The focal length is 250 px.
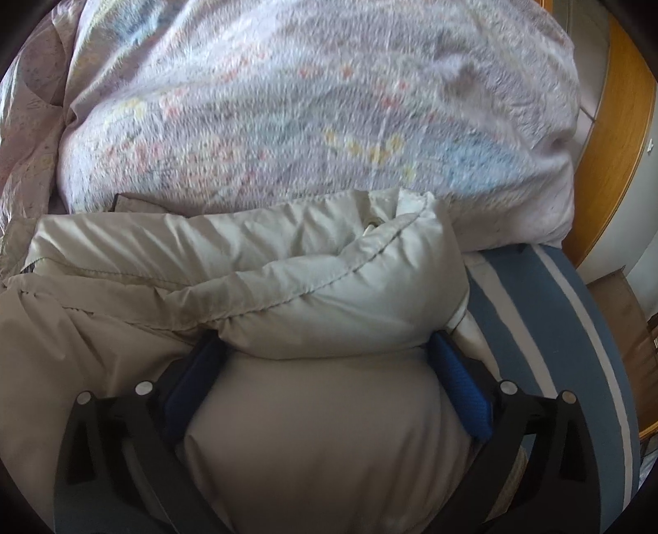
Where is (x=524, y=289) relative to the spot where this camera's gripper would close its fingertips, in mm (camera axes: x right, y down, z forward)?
(181, -17, 51)

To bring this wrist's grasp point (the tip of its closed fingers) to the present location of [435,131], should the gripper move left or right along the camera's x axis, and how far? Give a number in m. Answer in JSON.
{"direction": "right", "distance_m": 0.056}

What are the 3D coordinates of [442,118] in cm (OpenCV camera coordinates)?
(6.1, -8.0, 10.6)

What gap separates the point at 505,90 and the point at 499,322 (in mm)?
167

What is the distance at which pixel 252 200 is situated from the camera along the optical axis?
0.422 ft

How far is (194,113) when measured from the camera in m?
0.097

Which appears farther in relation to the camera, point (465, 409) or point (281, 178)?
point (281, 178)

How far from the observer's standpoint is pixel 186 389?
2.66 inches

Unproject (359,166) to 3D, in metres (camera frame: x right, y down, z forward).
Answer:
(0.017, -0.053, 0.123)

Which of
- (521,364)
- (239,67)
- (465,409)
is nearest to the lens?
(465,409)

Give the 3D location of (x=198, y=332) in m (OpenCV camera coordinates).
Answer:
(-0.056, 0.028, 0.096)

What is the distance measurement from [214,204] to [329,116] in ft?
0.254

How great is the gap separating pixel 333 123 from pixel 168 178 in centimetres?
9.4

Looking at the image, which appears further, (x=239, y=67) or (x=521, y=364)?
(x=521, y=364)

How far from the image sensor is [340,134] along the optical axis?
0.112m

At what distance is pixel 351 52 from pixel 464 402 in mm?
154

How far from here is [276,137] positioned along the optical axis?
11.1 cm

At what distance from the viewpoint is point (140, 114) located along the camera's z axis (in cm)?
9.3

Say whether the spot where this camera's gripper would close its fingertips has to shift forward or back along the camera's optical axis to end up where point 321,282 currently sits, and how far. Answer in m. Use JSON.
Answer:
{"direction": "back", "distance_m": 0.031}

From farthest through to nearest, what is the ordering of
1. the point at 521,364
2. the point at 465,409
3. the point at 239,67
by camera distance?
the point at 521,364 → the point at 239,67 → the point at 465,409

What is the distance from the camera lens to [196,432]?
61 millimetres

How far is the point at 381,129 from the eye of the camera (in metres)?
0.111

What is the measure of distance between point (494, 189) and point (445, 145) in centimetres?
5.4

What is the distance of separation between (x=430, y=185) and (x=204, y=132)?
0.127 meters

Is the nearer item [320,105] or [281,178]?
[320,105]

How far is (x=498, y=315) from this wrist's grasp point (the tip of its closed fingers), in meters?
0.132

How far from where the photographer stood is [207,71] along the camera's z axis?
9.2 cm
